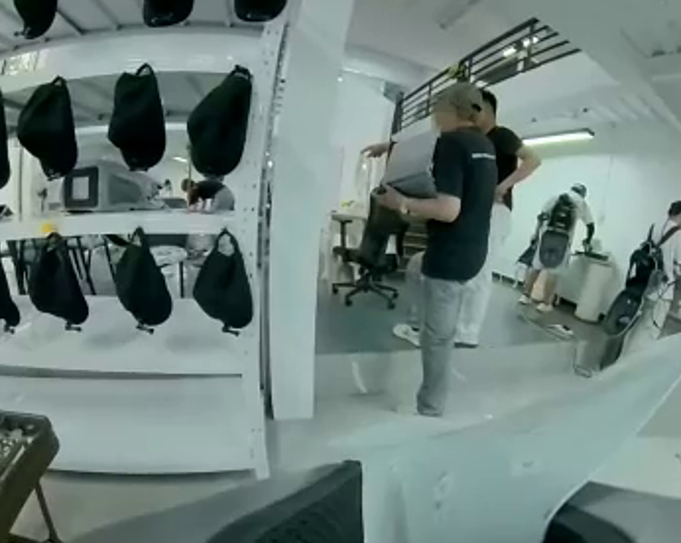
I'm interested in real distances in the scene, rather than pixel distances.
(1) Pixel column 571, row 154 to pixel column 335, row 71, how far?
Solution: 387.5 cm.
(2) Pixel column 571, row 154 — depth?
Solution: 330.0 cm.
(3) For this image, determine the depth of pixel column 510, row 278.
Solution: 428.6 cm.
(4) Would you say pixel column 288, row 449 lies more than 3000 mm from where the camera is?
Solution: No.
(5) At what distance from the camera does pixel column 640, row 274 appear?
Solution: 174.2 cm.
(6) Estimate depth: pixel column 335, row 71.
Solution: 120.1 cm.
